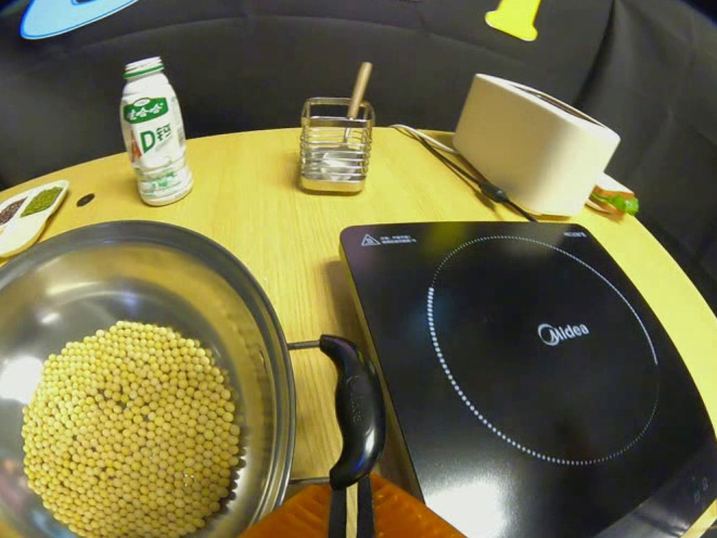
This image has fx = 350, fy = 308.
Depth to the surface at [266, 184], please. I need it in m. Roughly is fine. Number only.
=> 0.40
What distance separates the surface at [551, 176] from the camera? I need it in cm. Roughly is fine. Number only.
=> 35
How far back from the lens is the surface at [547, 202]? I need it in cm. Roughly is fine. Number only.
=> 38
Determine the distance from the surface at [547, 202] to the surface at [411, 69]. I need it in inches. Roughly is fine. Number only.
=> 17
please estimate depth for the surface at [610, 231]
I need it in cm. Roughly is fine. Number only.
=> 42
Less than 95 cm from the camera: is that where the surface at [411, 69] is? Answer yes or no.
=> yes
